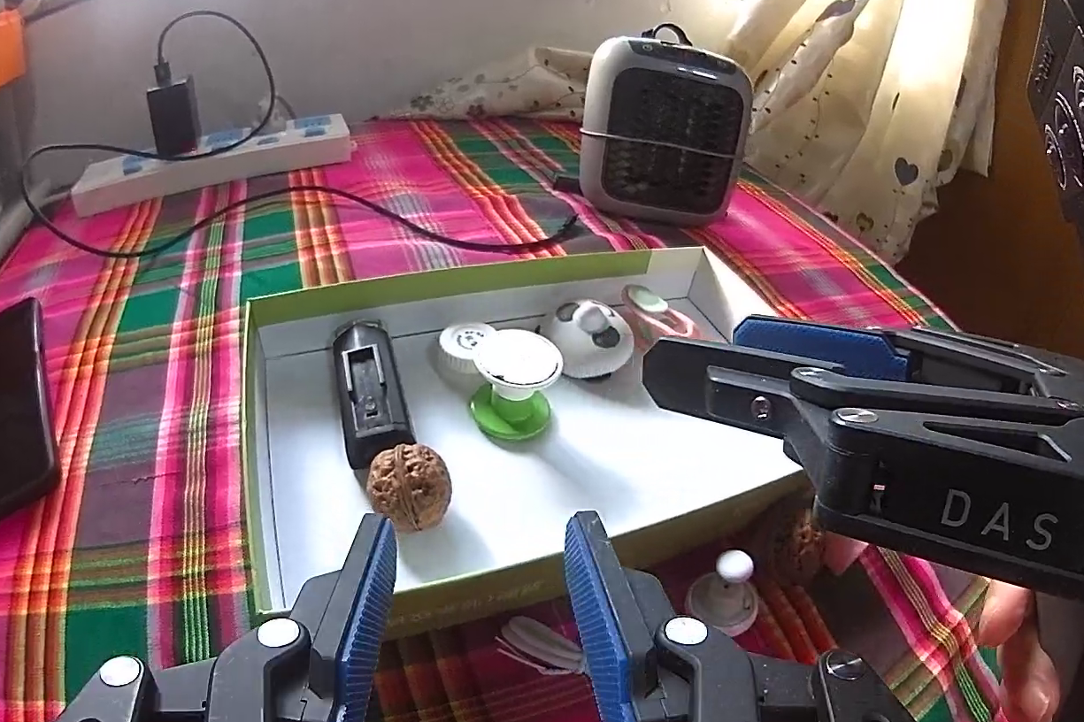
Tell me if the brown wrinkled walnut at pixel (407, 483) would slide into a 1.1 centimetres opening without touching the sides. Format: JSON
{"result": false}
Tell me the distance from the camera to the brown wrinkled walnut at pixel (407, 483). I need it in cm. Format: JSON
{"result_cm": 17.3}
